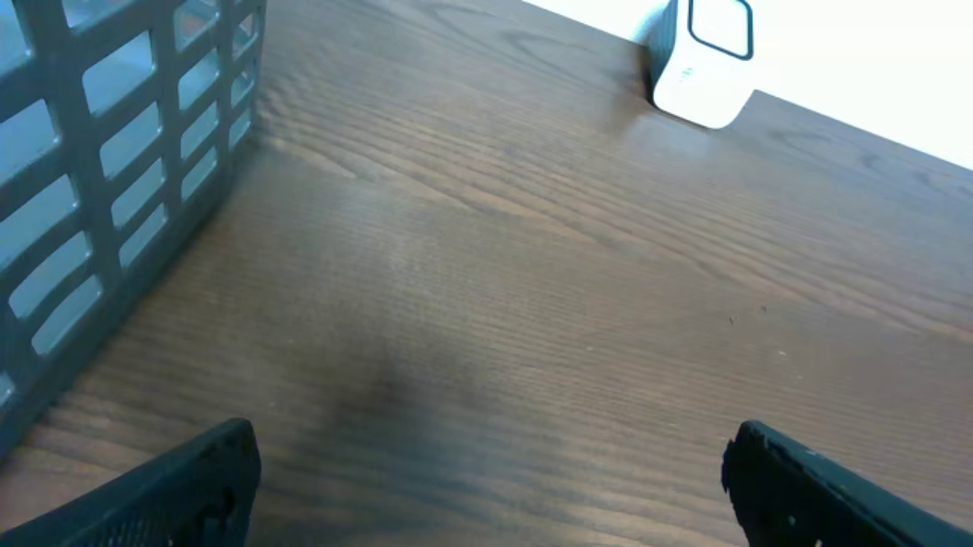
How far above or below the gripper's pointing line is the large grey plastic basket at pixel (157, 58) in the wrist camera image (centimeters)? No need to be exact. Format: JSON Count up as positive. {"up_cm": 7}
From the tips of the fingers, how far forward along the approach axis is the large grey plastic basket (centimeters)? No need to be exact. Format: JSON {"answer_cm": 8}
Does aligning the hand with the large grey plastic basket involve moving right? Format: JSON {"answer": false}
